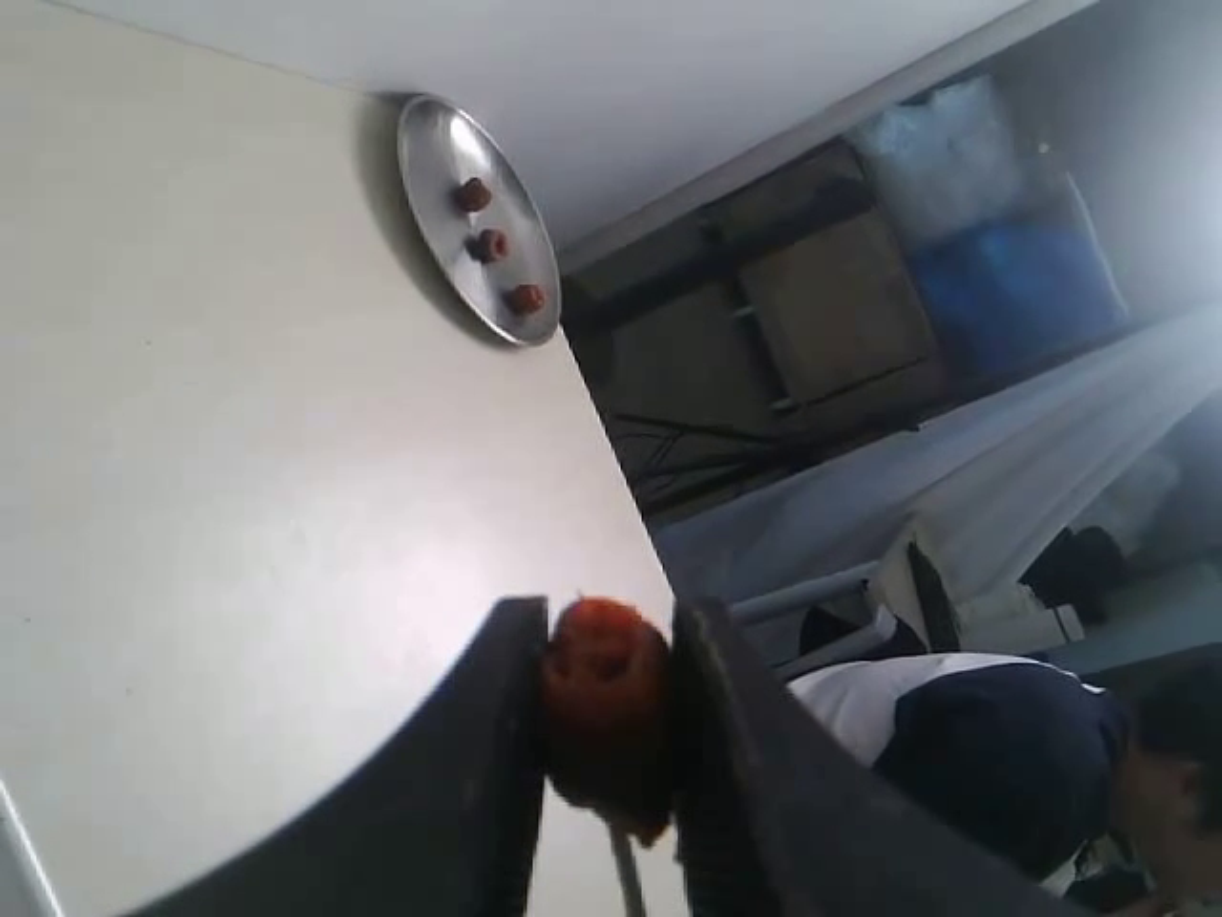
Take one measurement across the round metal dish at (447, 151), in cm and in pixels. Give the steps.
Actual size ≈ 20.7 cm
Edges: (407, 102), (548, 338)
Size in pixels = √((548 - 407)² + (338 - 102)²) = 275 px
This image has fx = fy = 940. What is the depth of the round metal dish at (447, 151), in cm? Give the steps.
Depth = focal length · actual size / size in pixels = 940 · 20.7 / 275 = 70.8 cm
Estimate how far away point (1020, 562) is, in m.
2.125
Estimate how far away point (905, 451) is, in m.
2.196
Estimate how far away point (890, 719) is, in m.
1.089
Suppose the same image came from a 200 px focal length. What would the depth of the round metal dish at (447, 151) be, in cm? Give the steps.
Depth = focal length · actual size / size in pixels = 200 · 20.7 / 275 = 15.1 cm
